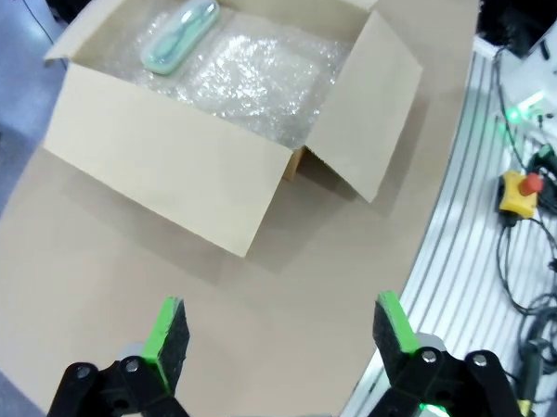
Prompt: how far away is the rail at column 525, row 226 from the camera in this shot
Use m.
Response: The camera is 0.60 meters from the rail at column 525, row 226.

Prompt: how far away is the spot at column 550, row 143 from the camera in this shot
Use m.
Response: The camera is 0.64 meters from the spot at column 550, row 143.

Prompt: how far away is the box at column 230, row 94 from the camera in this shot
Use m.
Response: The camera is 0.47 meters from the box at column 230, row 94.

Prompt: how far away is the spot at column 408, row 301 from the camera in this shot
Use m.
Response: The camera is 0.55 meters from the spot at column 408, row 301.

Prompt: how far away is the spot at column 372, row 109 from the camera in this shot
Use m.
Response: The camera is 0.39 meters from the spot at column 372, row 109.

